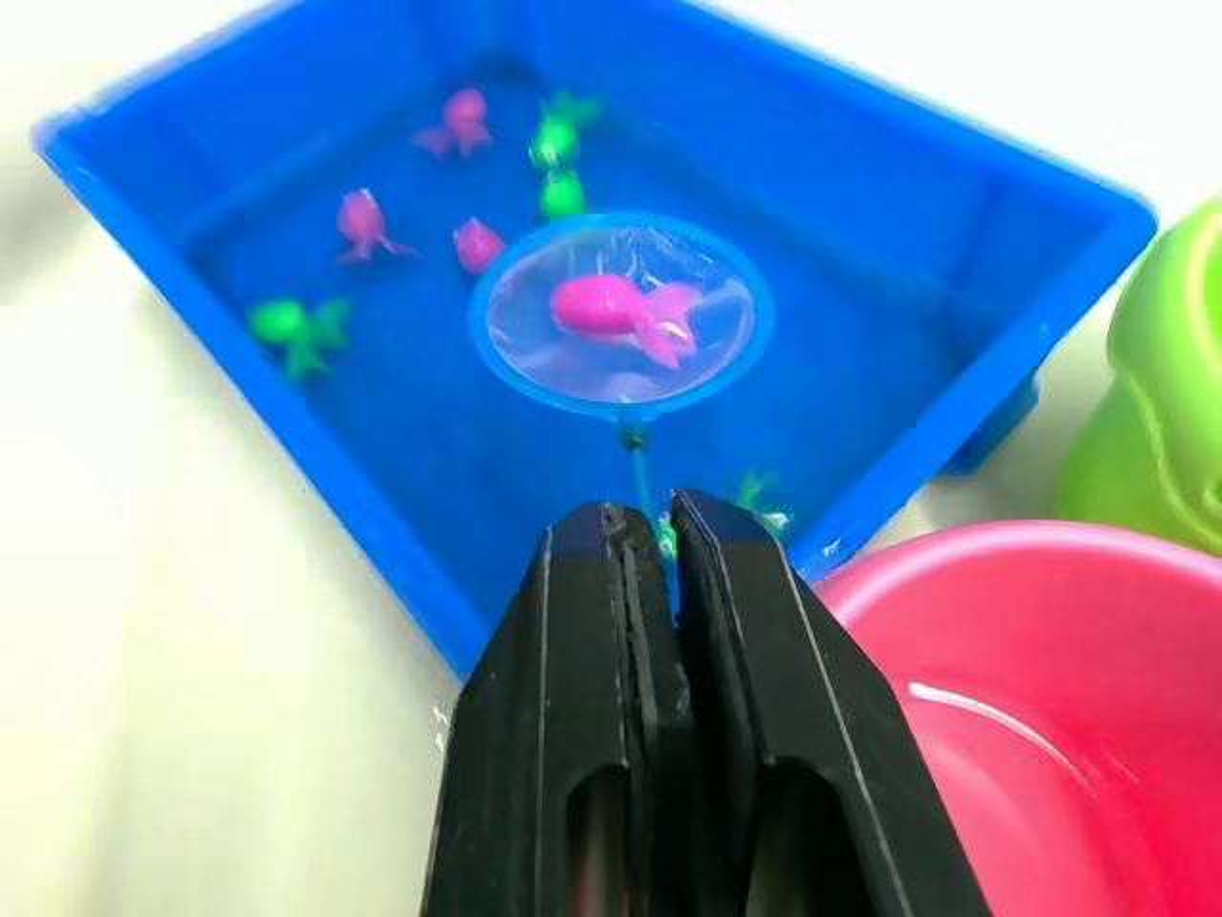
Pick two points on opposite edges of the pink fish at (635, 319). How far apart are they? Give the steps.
Real size ≈ 3.7 cm
Edges: (553, 308), (691, 327)
Size in the image = √((691 - 553)² + (327 - 308)²) = 139 px
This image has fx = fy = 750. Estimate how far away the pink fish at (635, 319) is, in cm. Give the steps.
Depth = focal length × real size / size in the image = 750 × 3.7 / 139 = 20.0 cm
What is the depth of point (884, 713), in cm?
6.0
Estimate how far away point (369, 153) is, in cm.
30.6
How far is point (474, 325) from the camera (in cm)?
19.0
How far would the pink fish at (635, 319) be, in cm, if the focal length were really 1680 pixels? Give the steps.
Depth = focal length × real size / size in the image = 1680 × 3.7 / 139 = 44.7 cm
